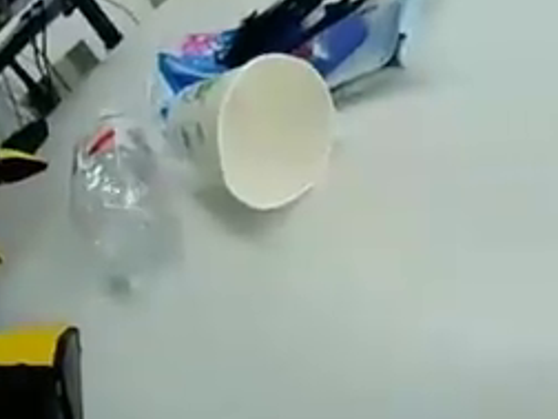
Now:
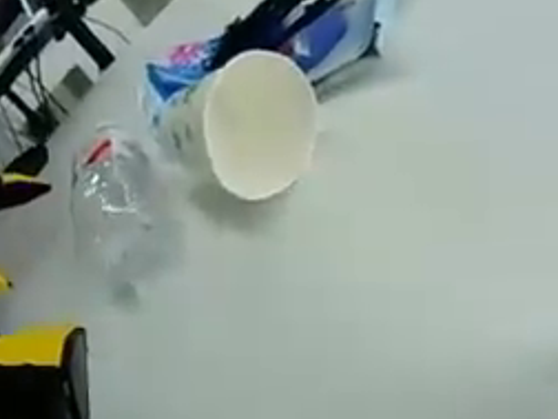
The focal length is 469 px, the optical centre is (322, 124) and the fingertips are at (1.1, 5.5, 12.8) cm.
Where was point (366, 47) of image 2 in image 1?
[389, 58]
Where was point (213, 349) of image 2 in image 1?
[213, 357]
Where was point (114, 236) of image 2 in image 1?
[113, 229]
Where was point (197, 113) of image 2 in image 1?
[210, 116]
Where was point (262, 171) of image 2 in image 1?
[274, 180]
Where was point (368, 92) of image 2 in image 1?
[388, 100]
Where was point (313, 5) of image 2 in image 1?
[334, 6]
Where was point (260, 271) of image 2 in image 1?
[265, 278]
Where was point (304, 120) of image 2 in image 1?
[320, 128]
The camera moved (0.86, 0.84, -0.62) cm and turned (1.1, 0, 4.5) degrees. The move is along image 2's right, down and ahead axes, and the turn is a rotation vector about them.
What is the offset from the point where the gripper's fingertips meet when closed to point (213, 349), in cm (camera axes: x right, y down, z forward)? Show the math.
Match in image 1: (213, 357)
Lens distortion: too large to triangulate
Depth ~ 18.5 cm
Right of the camera ~ -4.8 cm
Down from the camera ~ 9.9 cm
Offset = (right, down, depth) - fingertips = (-4.8, 9.9, 18.5) - (1.1, 5.5, 12.8) = (-5.9, 4.4, 5.7) cm
Is that point where the fingertips would close? no
